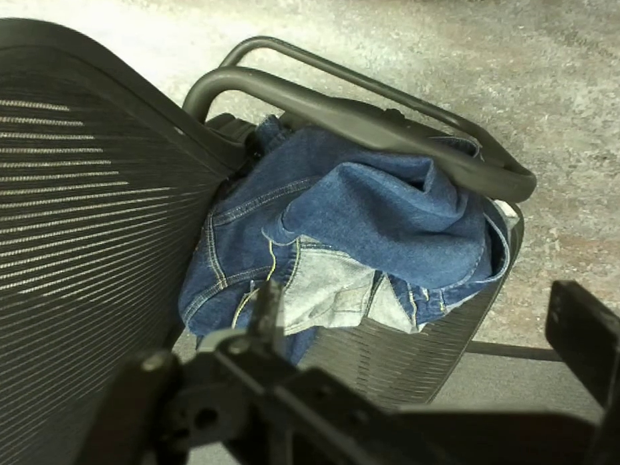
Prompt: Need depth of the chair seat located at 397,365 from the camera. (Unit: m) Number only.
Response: 0.850

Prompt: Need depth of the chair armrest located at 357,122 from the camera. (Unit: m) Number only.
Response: 0.461

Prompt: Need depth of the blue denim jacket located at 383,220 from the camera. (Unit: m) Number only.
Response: 0.464

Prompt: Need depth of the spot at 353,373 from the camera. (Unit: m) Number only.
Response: 0.822

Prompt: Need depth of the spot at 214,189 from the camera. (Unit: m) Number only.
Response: 0.588

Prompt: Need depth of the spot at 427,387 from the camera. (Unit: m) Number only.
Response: 0.867

